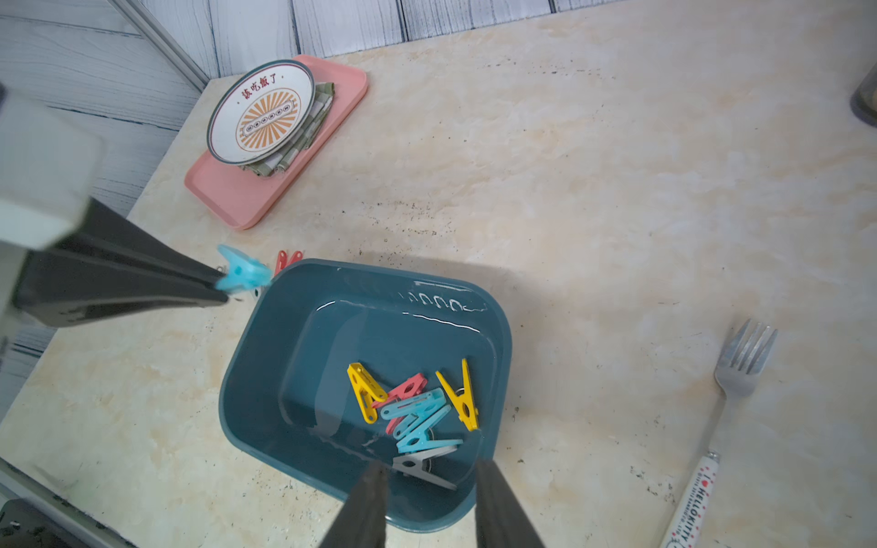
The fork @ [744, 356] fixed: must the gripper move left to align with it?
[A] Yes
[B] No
B

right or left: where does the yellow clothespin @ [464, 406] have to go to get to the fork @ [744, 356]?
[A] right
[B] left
A

